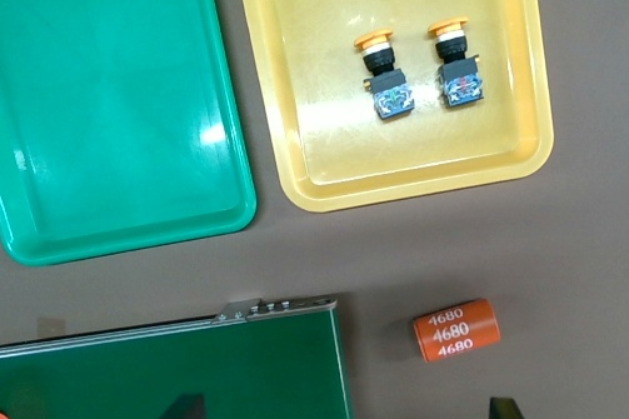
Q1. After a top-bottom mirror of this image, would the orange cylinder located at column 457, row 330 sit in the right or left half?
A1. right

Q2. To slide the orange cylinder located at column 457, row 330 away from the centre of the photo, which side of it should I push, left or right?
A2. left

